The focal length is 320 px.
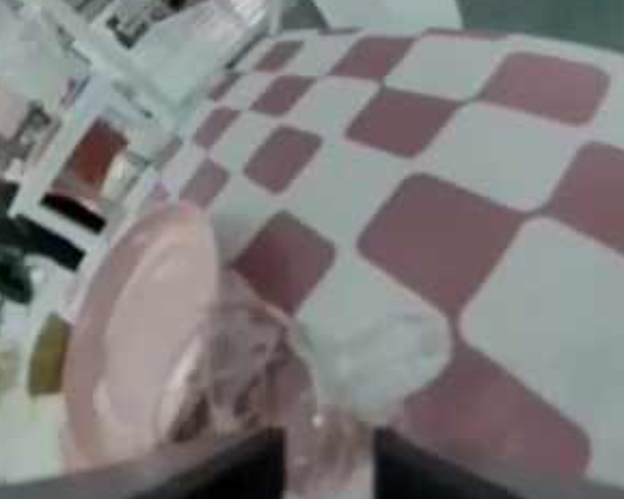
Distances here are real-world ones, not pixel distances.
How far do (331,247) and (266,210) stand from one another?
8.3 cm

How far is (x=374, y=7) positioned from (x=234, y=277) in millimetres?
696

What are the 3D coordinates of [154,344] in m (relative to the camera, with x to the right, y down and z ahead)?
(-0.145, 0.085, 0.272)

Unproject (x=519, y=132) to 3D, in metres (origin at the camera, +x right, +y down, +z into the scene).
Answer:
(0.131, -0.076, 0.179)

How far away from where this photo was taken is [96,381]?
293 mm

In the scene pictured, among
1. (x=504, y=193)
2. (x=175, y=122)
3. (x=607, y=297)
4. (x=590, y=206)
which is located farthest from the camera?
(x=175, y=122)

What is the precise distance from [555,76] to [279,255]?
9.44 inches

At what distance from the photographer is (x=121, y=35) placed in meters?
3.79

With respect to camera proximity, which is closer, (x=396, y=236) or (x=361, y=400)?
(x=361, y=400)

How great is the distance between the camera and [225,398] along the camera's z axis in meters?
0.20

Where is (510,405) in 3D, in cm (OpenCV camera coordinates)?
(9.0, 6.9, 12.1)

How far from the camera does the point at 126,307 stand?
1.070 feet

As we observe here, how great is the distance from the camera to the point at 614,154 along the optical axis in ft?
0.45

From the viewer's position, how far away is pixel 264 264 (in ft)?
0.81

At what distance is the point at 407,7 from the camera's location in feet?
2.08

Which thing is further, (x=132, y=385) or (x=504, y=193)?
(x=132, y=385)

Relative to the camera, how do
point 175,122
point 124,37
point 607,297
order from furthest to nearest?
1. point 124,37
2. point 175,122
3. point 607,297

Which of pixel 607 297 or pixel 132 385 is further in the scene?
pixel 132 385

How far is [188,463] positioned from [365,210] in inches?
7.14

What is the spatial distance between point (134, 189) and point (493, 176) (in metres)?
0.50

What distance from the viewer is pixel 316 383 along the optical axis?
174mm

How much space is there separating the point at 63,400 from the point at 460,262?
383mm

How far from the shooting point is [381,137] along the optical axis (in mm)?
242
